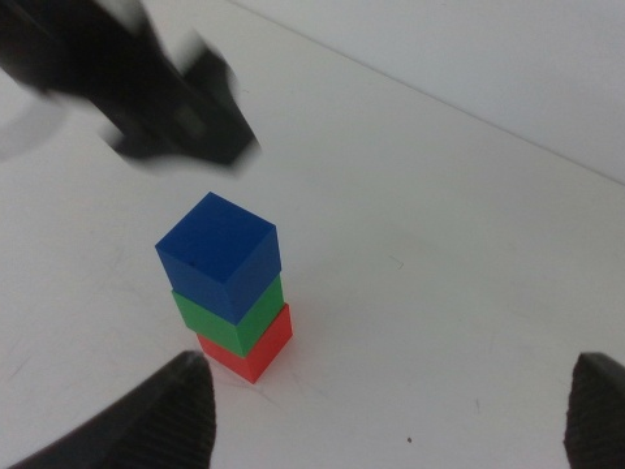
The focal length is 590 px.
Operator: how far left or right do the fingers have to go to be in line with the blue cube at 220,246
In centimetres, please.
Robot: 9.1 to the left
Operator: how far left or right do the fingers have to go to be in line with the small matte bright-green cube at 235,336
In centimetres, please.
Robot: 9.0 to the left
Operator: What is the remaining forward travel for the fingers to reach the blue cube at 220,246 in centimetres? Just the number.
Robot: 22.5
